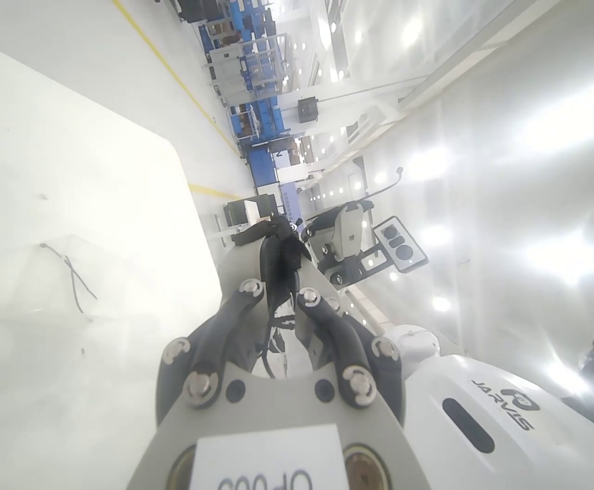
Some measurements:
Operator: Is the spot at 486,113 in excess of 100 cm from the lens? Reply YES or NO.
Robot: YES
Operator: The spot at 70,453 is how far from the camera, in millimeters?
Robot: ~234 mm
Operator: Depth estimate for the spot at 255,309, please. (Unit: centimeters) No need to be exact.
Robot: ~9 cm
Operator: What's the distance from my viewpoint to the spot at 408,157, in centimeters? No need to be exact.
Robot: ~494 cm
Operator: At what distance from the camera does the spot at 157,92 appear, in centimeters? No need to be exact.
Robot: ~209 cm
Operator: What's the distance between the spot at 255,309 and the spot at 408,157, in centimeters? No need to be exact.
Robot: ~604 cm
